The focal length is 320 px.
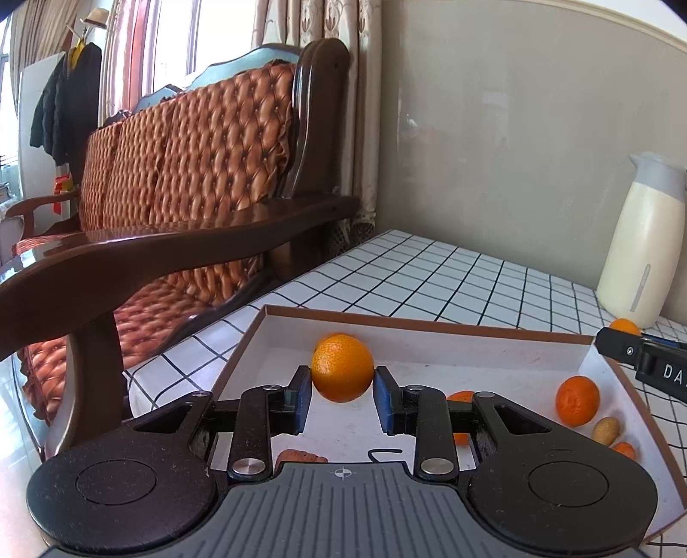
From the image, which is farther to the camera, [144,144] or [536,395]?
[144,144]

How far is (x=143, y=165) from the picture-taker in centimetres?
81.5

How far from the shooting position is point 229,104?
582 mm

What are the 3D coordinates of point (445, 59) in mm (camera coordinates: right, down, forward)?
(202, -472, 488)

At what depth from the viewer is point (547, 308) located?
0.396 m

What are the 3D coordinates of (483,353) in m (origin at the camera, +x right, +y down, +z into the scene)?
(0.127, 0.051, 0.271)

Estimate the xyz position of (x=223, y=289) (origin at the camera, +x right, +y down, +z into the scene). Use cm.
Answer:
(-25.2, -1.6, 64.0)

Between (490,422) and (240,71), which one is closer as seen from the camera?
(490,422)

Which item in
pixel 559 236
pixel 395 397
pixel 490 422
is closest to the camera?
pixel 490 422

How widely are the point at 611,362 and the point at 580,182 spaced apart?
1.292 ft

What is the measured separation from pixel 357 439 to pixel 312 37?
736 mm

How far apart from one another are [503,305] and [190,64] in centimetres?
144.3

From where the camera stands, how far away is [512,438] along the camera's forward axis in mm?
66

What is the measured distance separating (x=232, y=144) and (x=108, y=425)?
1.832 ft

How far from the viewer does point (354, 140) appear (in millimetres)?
616

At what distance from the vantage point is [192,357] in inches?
10.90

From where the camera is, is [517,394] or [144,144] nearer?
[517,394]

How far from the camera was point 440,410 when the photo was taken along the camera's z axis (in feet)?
0.280

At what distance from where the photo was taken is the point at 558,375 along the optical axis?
0.856 ft

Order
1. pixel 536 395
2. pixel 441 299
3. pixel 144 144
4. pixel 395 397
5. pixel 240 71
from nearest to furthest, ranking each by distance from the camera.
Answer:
pixel 395 397 < pixel 536 395 < pixel 441 299 < pixel 240 71 < pixel 144 144

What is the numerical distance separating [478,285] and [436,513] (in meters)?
0.449

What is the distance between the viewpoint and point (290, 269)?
1.859 feet

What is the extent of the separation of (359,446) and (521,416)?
15.1 cm
